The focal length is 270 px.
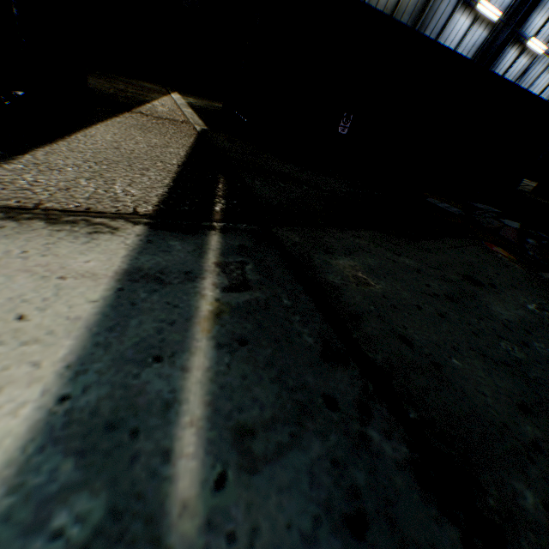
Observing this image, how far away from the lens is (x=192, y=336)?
1.49m

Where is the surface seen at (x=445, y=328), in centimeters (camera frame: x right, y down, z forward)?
(136, 43, 218)

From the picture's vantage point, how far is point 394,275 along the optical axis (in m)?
2.68

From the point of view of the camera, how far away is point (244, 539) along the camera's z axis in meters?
0.90

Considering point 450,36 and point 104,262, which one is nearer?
point 104,262

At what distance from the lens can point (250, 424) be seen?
1199 millimetres

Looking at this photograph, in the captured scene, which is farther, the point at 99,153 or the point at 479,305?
the point at 99,153

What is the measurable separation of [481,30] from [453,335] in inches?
714

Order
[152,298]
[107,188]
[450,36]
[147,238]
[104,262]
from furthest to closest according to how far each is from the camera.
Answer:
[450,36] > [107,188] > [147,238] > [104,262] > [152,298]

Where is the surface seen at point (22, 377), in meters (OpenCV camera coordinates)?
(-1.03, 0.42, 1.12)

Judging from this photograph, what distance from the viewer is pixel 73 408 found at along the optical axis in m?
1.07

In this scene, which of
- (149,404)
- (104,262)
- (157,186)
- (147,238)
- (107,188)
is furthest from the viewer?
(157,186)

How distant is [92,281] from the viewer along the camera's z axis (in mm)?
1622

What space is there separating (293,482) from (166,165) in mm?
3577

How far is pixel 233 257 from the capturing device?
87.0 inches

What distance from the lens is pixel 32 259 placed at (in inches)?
64.6

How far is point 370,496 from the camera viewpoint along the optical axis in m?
1.09

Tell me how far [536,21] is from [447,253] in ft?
61.7

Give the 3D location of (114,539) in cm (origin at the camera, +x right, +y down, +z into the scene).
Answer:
(-48, 80, 83)

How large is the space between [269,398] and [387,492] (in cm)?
60

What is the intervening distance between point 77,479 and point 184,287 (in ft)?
3.47

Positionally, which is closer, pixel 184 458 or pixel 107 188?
pixel 184 458

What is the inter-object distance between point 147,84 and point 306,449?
11.7 metres
